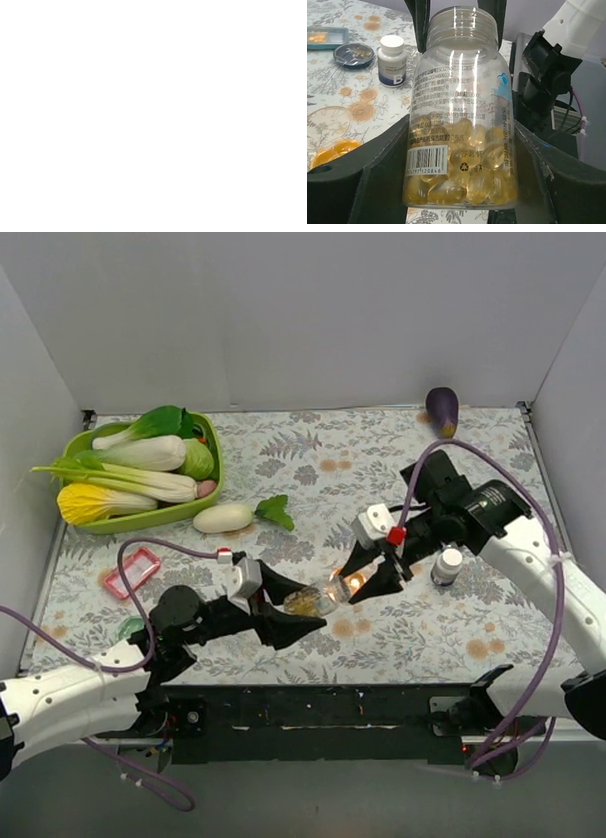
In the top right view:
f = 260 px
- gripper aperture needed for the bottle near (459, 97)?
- About 0.046 m
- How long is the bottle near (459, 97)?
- About 0.082 m
